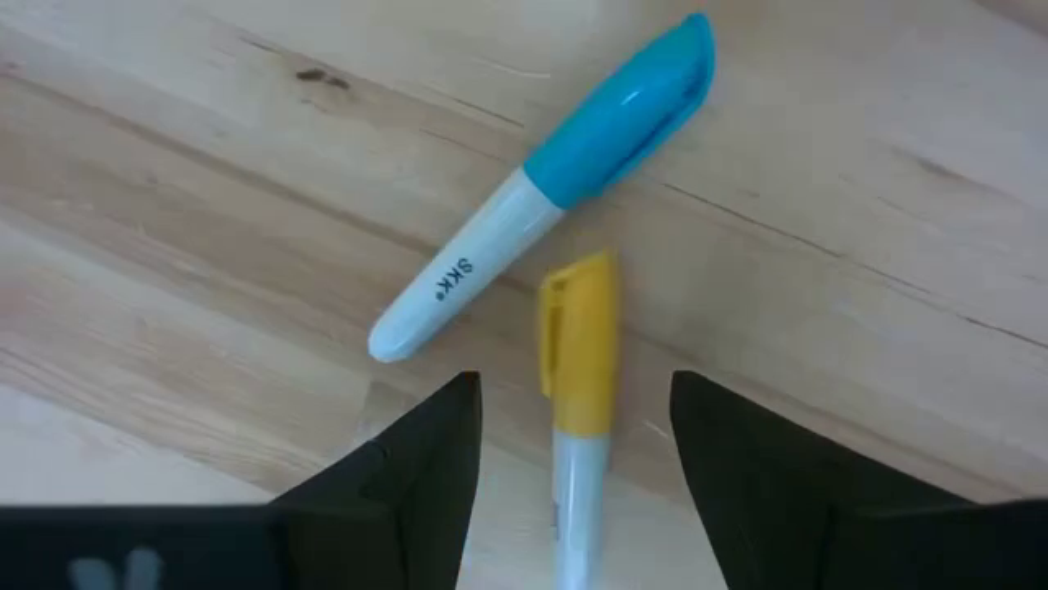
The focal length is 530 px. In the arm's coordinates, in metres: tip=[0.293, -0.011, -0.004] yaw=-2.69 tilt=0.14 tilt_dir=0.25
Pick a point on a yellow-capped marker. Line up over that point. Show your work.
Yellow-capped marker: pixel (577, 385)
Where the gripper would land: (576, 380)
Offset right in the picture ≈ 0.000 m
Offset up in the picture ≈ -0.001 m
Picture right, in the arm's axes = (cos(yaw), sin(yaw)) = (cos(-2.69), sin(-2.69)) = (-0.900, -0.436)
Picture up, in the arm's axes = (-sin(yaw), cos(yaw)) = (0.436, -0.900)
Move = offset right × picture right + offset up × picture up = 0.000 × (-0.900, -0.436) + (-0.001) × (0.436, -0.900) = (0.000, 0.001) m
New position = tip + move = (0.293, -0.011) + (0.000, 0.001) = (0.293, -0.010) m
Distance to move = √(0.000² + 0.001²) = 0.001 m
Already lined up (within 0.02 m)? 0.001 < 0.02, so yes
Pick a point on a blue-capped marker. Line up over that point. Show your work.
Blue-capped marker: pixel (549, 182)
Where the gripper would land: (576, 380)
Offset right in the picture ≈ -0.006 m
Offset up in the picture ≈ 0.042 m
Picture right, in the arm's axes = (cos(yaw), sin(yaw)) = (cos(-2.69), sin(-2.69)) = (-0.900, -0.436)
Picture up, in the arm's axes = (-sin(yaw), cos(yaw)) = (0.436, -0.900)
Move = offset right × picture right + offset up × picture up = -0.006 × (-0.900, -0.436) + 0.042 × (0.436, -0.900) = (0.024, -0.035) m
New position = tip + move = (0.293, -0.011) + (0.024, -0.035) = (0.317, -0.046) m
Distance to move = √(0.024² + (-0.035)²) = 0.042 m
Already lined up (within 0.02 m)? 0.042 ≥ 0.02, so no
